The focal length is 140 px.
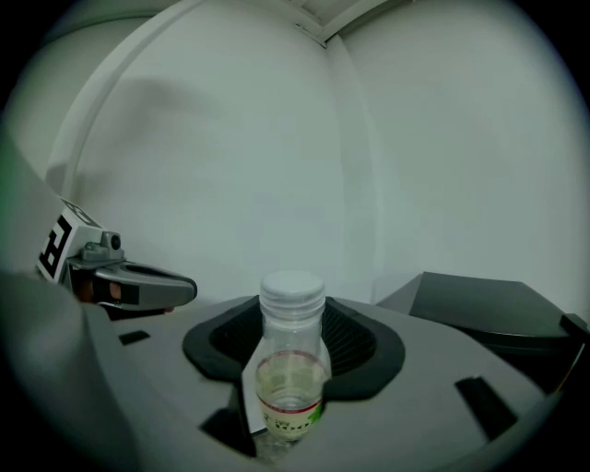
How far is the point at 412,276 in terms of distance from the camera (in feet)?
1.365

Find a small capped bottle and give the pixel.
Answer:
(292, 368)

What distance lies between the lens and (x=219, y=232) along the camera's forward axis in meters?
0.328

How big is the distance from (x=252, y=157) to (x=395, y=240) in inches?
22.87

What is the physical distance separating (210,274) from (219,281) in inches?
1.23

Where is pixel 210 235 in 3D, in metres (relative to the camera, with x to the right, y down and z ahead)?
(-0.206, 0.010, 0.315)

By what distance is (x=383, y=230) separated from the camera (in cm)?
49.8

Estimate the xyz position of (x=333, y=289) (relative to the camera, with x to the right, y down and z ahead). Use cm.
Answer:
(17.6, 26.2, 58.4)

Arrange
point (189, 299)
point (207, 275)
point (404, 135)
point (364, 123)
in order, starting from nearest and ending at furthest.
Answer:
point (189, 299) → point (207, 275) → point (404, 135) → point (364, 123)

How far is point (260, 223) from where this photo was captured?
39.2 centimetres

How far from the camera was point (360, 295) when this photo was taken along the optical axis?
20.39 inches

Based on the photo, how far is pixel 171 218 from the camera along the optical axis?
10.26 inches

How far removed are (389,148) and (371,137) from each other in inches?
3.66

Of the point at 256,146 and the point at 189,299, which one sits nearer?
the point at 189,299

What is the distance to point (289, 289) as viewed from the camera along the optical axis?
0.244ft

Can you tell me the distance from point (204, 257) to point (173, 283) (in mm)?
223

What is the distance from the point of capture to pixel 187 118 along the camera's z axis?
0.826 feet

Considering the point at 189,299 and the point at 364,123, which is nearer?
the point at 189,299
